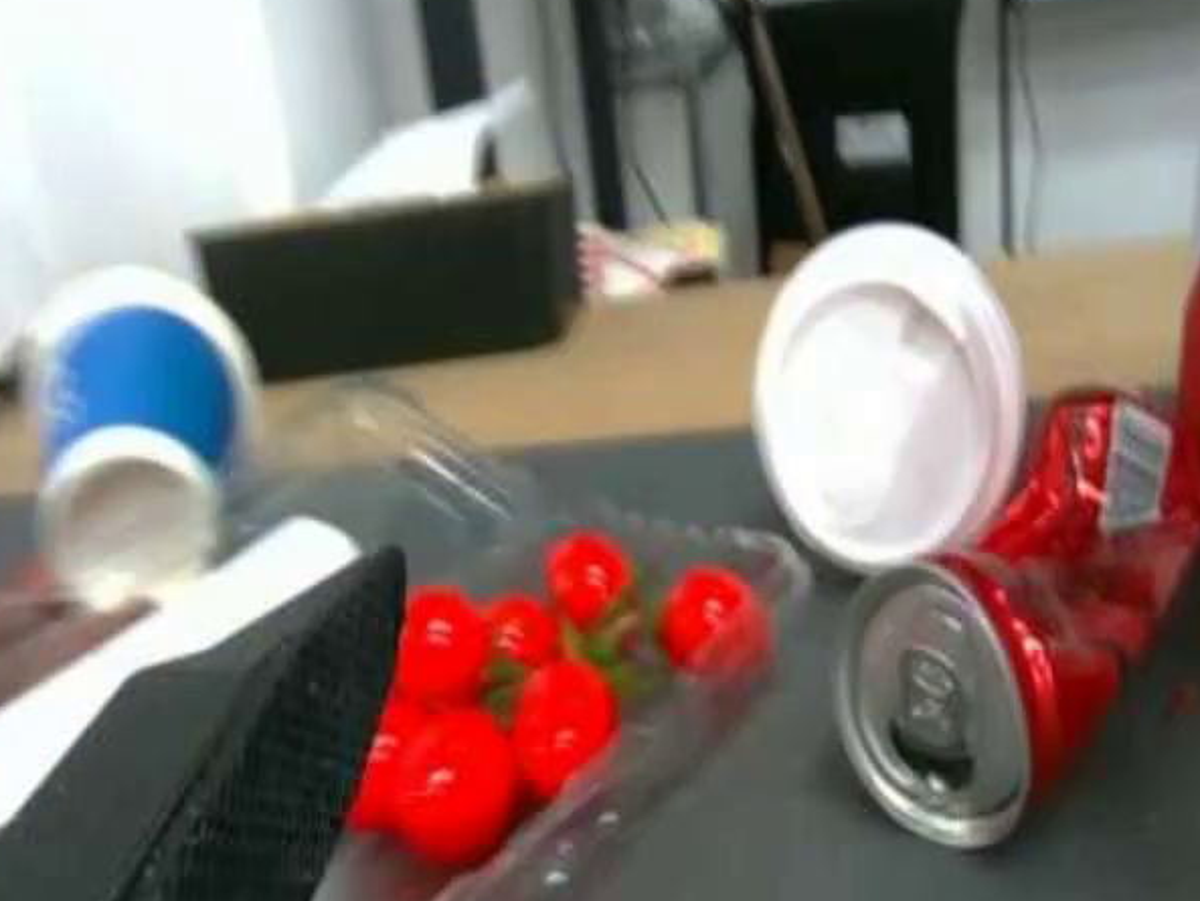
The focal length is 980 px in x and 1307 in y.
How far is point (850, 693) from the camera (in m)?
0.248
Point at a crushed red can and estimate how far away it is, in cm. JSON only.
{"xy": [984, 654], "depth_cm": 21.8}
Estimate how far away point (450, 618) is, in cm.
27.6
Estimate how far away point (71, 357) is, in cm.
41.5
